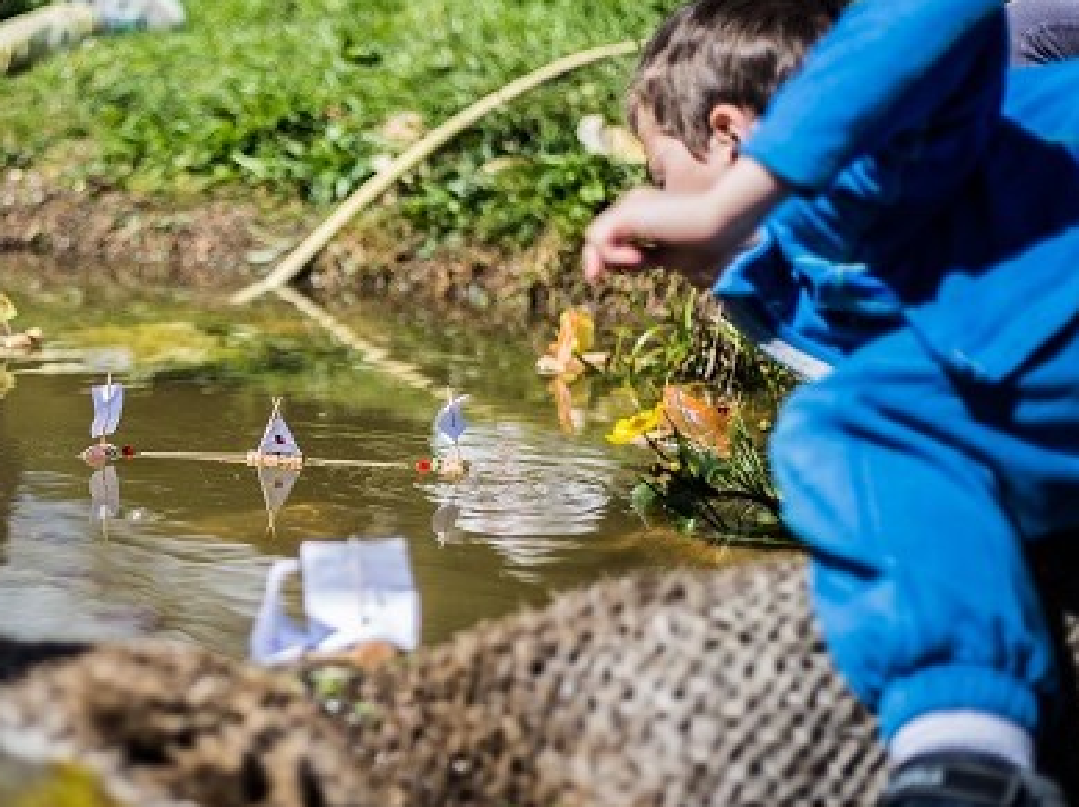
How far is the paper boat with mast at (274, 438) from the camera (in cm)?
426.6
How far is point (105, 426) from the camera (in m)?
4.180
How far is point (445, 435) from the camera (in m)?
4.219
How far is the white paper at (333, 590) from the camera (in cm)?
269.7
